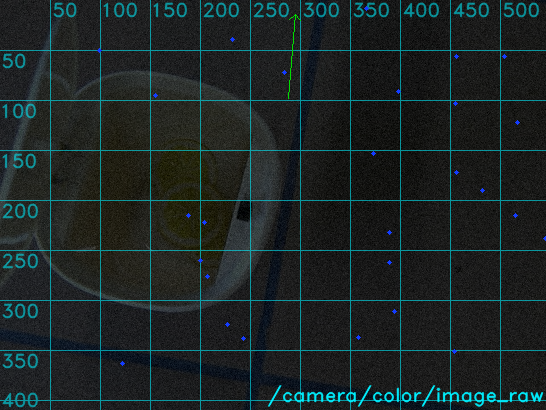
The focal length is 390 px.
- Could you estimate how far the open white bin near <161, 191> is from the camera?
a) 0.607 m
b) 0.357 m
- b
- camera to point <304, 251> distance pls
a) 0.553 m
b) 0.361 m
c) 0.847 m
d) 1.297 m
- b
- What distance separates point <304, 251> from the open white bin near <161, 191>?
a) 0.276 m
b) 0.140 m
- b
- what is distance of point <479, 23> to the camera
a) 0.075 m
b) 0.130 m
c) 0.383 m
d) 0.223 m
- c
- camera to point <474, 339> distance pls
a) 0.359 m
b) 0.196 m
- a
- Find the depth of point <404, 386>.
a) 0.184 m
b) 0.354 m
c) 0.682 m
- b
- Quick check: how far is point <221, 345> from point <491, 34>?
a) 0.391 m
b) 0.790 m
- a
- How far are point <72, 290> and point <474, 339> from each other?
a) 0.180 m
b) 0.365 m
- b
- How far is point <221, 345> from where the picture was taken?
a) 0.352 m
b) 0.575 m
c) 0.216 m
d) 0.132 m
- a
